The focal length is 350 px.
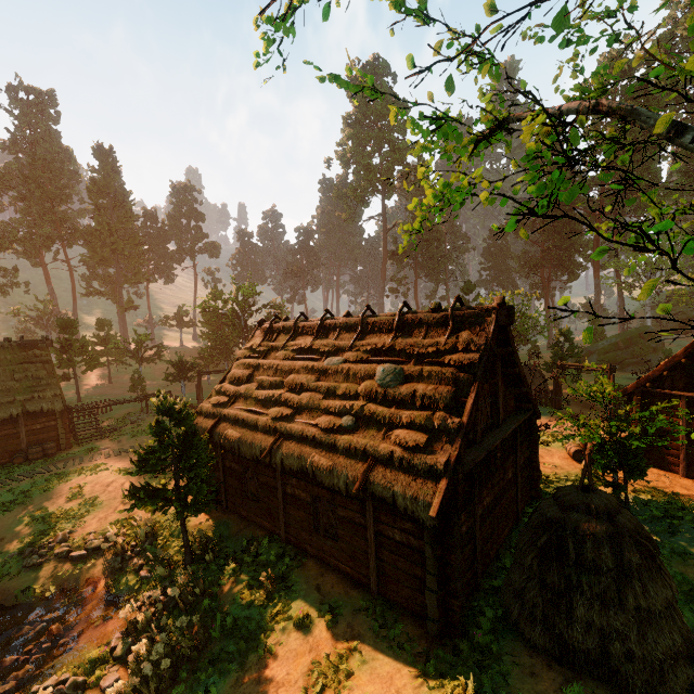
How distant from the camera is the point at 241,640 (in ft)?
29.4

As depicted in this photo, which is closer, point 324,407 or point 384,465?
point 384,465

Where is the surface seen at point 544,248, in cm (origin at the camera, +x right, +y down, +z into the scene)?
(3427, -1700, 6009)

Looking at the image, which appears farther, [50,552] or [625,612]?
[50,552]

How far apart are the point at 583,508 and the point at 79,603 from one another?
1609 centimetres

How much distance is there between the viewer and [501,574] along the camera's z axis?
10.1 meters

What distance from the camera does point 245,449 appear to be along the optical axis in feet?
41.9

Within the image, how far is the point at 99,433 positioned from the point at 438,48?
32793mm

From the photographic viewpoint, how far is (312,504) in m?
11.3

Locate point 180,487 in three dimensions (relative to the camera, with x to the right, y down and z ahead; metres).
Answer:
(-5.94, 5.01, 12.39)

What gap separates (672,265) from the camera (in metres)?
3.11

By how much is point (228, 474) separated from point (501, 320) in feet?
40.0

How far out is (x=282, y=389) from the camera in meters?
13.7

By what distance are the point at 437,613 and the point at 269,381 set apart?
9.56 meters

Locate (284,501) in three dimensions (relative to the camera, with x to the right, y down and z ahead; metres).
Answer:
(-2.18, 5.41, 12.16)

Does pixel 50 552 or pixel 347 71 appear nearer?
pixel 347 71

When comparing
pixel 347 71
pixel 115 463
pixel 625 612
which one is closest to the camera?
pixel 347 71

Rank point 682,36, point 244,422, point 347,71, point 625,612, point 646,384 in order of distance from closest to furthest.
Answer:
point 347,71 → point 625,612 → point 244,422 → point 646,384 → point 682,36

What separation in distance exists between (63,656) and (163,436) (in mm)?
6464

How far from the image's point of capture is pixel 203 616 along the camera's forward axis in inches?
405

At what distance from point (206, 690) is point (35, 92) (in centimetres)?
8288

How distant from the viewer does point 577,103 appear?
5082 mm

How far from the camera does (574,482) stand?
51.2 feet
